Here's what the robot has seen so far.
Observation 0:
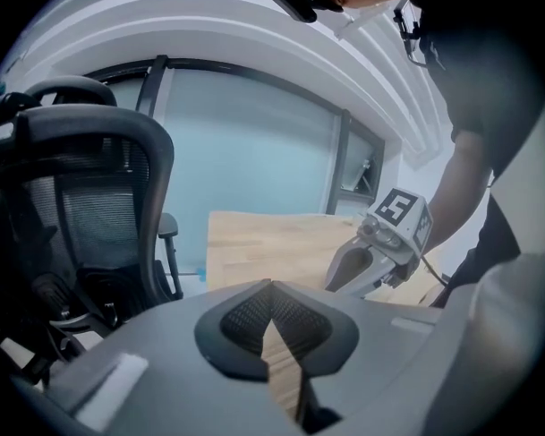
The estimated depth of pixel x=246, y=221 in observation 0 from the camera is 593 millimetres.
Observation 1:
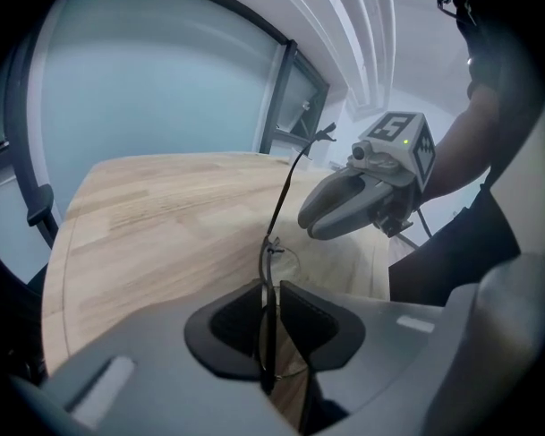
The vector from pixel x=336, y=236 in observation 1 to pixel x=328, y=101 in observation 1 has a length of 2184 millimetres.
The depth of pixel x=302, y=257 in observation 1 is 170 millimetres.
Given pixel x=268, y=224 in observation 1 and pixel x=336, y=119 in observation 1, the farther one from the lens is pixel x=336, y=119 in observation 1.
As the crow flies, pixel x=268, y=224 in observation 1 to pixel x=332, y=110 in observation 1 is 2098 millimetres.
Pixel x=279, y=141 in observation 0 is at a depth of 1056 millimetres.
